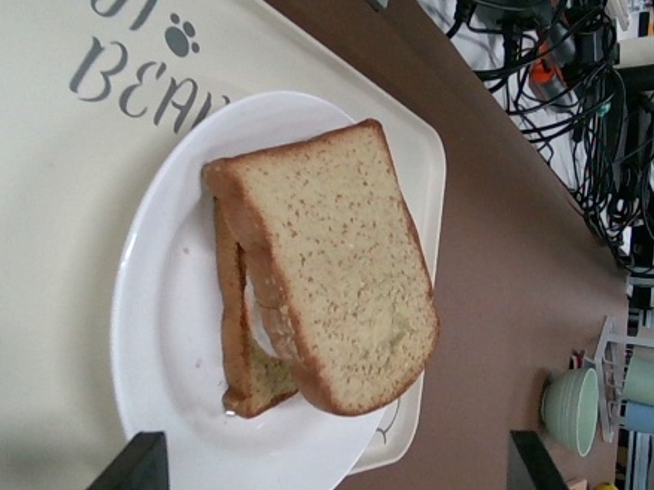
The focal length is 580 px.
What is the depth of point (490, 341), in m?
0.63
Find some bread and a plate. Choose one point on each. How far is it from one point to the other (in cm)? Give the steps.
Bread: pixel (313, 207), depth ≈ 28.7 cm
Plate: pixel (243, 475), depth ≈ 30.8 cm
Gap across the image ≈ 14.9 cm
Depth gap = 30.8 - 28.7 = 2.1 cm
Distance = sqrt(gap across the image^2 + depth gap^2) = sqrt(14.9^2 + 2.1^2) = 15.0 cm
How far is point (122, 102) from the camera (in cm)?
24.9
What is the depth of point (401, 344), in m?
0.32
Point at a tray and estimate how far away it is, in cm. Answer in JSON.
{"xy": [67, 39], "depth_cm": 22.7}
